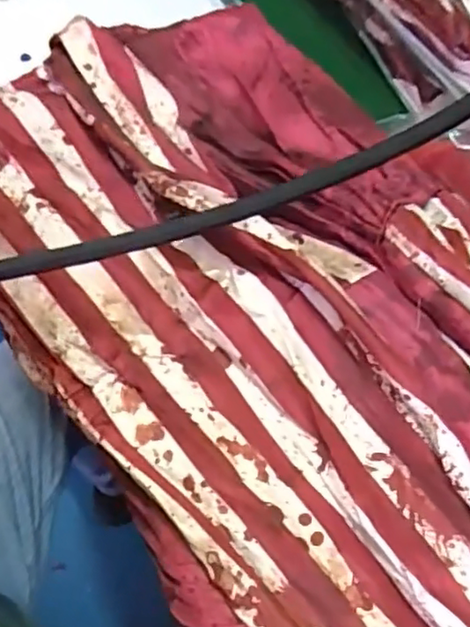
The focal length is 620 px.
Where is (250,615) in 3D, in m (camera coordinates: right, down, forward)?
(0.009, 0.179, 0.344)

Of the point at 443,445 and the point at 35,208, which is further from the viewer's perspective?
the point at 35,208

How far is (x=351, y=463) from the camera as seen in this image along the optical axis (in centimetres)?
39.8

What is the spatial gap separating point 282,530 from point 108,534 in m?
0.825

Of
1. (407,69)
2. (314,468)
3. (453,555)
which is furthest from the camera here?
(407,69)

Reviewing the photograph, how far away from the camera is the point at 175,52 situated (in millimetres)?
622

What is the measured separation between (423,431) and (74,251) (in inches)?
11.42

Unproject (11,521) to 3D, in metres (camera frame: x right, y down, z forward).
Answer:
(-0.209, 0.198, 0.576)

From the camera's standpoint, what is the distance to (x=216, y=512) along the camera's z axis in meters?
0.383

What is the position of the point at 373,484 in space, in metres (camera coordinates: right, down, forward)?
(0.091, 0.114, 0.392)

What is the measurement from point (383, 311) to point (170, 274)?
15.9cm

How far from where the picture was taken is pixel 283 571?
1.171 ft

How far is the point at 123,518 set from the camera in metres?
1.107

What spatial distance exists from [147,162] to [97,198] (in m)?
0.053

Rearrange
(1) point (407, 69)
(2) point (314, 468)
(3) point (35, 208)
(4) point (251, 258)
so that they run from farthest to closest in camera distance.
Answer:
(1) point (407, 69) → (3) point (35, 208) → (4) point (251, 258) → (2) point (314, 468)

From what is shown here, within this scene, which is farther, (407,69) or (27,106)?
(407,69)

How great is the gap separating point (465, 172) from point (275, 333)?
0.749ft

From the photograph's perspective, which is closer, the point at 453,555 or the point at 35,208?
the point at 453,555

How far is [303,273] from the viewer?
0.445 metres

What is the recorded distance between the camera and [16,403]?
0.629 meters

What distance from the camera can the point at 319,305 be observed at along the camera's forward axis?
462 millimetres

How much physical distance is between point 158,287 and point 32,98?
0.694 feet

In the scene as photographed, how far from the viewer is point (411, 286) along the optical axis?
446 millimetres
